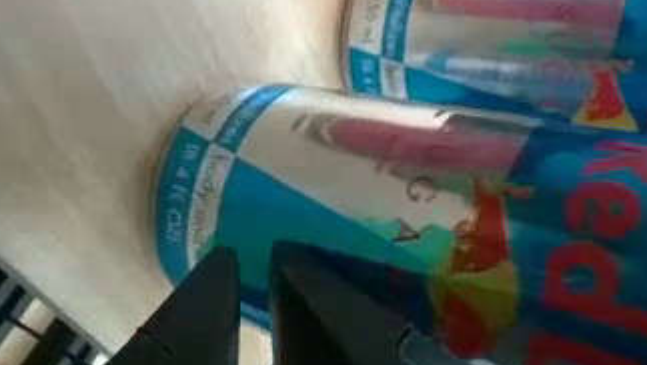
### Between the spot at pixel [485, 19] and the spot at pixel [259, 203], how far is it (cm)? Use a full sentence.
Measured in 3D, the distance from the spot at pixel [259, 203] to the spot at pixel [485, 19] is 7.8 cm.

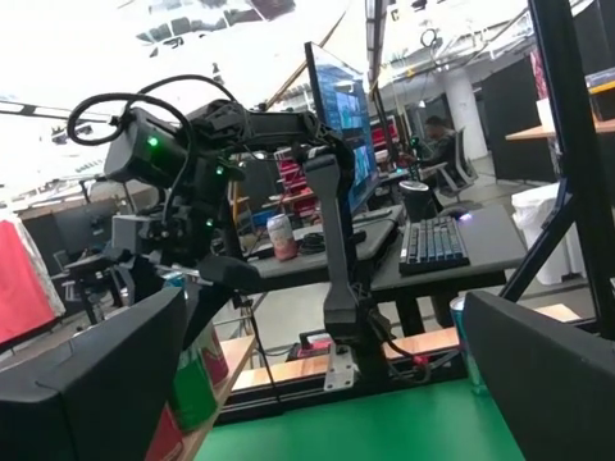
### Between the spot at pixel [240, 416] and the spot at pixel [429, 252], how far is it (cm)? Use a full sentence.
Measured in 3D, the distance from the spot at pixel [429, 252] to the spot at pixel [240, 416] is 58.0 cm.

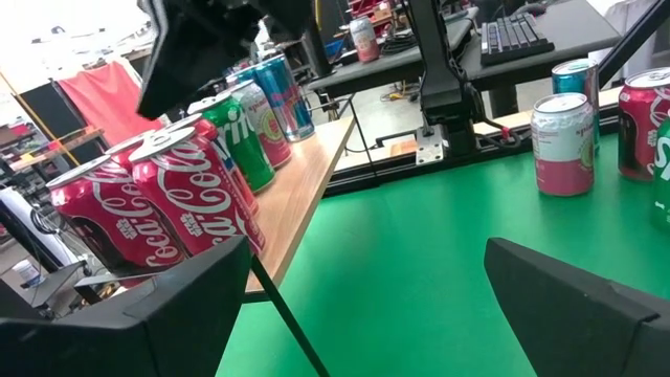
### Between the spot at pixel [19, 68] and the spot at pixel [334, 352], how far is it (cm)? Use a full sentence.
Measured in 3D, the distance from the spot at pixel [334, 352] to the spot at pixel [19, 68] is 562.9 cm.

